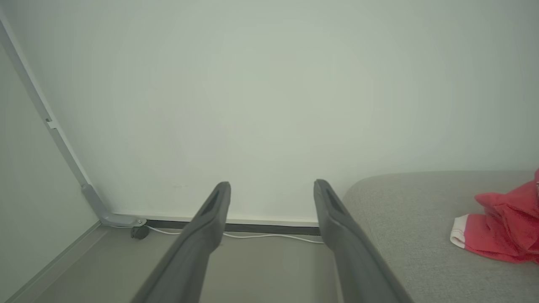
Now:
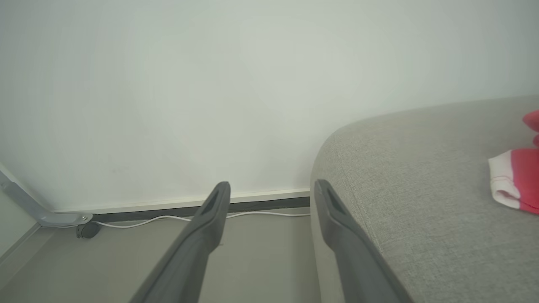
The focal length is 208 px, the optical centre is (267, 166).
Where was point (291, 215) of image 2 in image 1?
[313, 242]
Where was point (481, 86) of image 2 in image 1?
[479, 155]
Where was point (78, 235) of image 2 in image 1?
[132, 236]
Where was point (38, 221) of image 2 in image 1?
[101, 219]
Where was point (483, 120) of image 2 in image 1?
[463, 189]
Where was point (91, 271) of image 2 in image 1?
[142, 267]
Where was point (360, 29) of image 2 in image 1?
[383, 108]
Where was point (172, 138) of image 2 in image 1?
[227, 168]
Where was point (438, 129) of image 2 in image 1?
[431, 192]
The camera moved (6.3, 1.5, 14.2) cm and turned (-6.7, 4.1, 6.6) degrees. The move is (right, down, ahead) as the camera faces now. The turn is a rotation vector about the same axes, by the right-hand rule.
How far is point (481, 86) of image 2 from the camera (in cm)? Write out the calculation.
In image 1: (479, 155)
Lens distortion: too large to triangulate
Depth ≈ 42.4 cm
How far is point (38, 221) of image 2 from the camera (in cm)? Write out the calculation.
In image 1: (101, 219)
Lens distortion: too large to triangulate
Depth ≈ 70.2 cm
